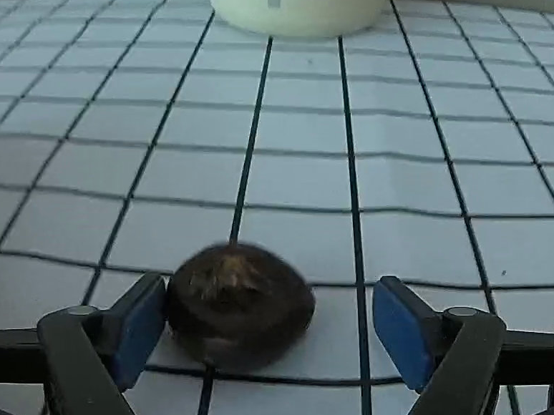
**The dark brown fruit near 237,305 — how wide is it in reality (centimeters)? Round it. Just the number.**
4

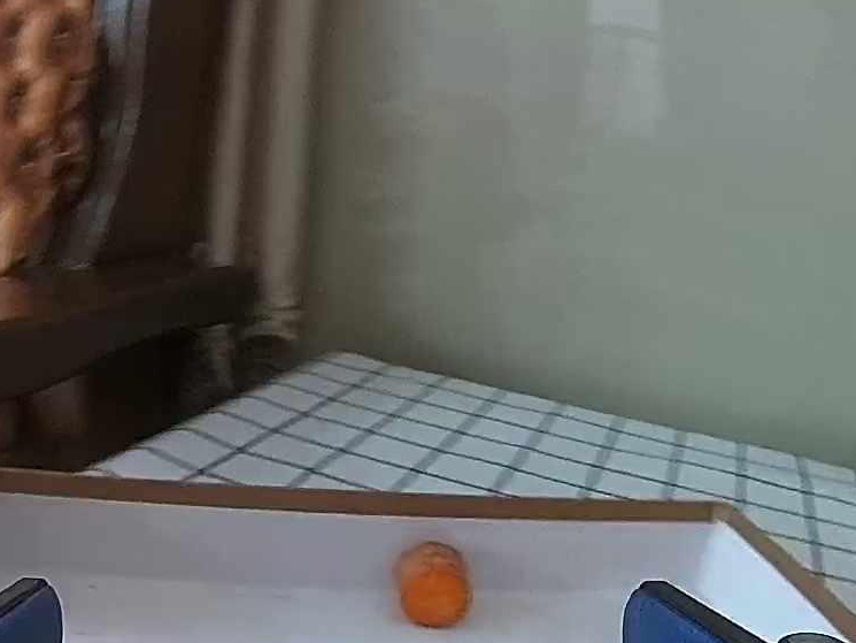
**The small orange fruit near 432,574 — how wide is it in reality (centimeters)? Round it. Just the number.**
3

